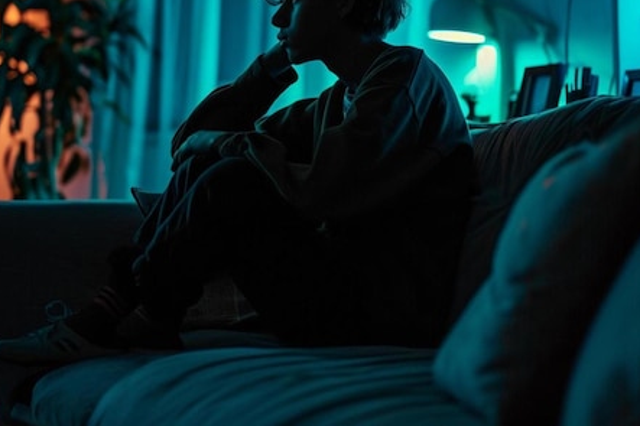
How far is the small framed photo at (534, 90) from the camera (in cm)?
353.4
